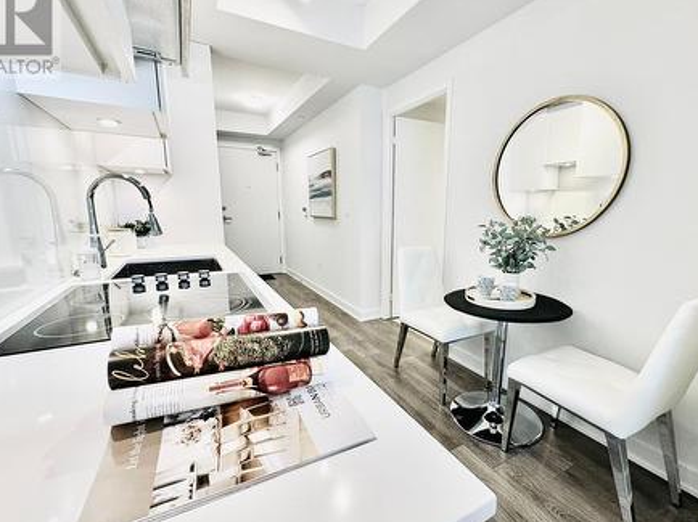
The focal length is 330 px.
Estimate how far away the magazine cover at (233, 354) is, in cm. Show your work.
Opposite edges: (107, 369), (329, 334)
Actual span ≈ 35.5 cm
Apparent span = √((329 − 107)² + (369 − 334)²) = 225 px
Distance from the camera = focal length × actual span ÷ apparent span = 330 × 35.5 ÷ 225 = 52.1 cm
